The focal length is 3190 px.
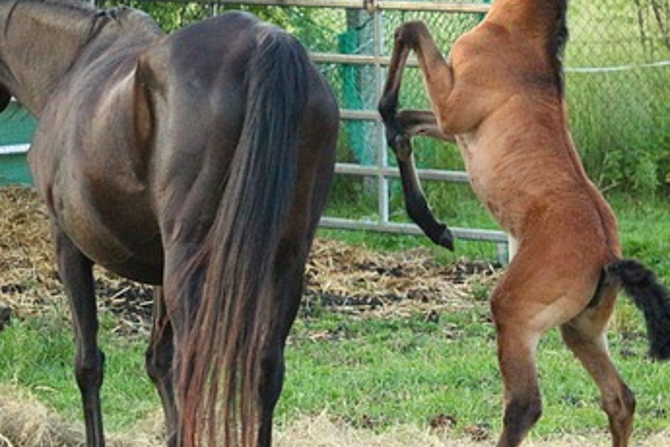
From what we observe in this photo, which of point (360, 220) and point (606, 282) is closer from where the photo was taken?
point (606, 282)

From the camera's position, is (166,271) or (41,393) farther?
(41,393)

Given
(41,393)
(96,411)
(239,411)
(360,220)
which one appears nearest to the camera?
(239,411)

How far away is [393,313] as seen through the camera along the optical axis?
1565 cm

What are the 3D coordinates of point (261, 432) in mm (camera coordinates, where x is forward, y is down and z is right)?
(9658, 629, -222)

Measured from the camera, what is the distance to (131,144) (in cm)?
991

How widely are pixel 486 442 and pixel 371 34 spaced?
723cm

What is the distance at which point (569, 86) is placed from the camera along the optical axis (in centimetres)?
2109

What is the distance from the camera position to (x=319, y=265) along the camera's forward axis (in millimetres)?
17261

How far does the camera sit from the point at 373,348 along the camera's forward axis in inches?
566

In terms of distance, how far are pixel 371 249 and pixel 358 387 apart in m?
4.97

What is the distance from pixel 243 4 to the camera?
19.3 meters

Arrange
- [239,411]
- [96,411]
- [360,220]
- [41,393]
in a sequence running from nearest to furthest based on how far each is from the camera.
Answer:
[239,411] < [96,411] < [41,393] < [360,220]

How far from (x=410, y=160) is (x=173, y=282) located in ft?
4.94

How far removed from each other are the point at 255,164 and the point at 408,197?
1.68m

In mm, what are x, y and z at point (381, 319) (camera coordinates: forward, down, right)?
(15442, 464, 225)

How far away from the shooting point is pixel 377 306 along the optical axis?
16.0 metres

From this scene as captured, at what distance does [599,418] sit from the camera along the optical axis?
12.3 m

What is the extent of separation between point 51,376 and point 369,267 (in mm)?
4135

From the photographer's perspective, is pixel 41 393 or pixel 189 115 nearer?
pixel 189 115

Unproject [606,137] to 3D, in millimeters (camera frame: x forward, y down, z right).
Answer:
(20265, -549, 1728)

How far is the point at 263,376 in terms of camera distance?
963cm

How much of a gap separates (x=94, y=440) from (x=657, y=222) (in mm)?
8040
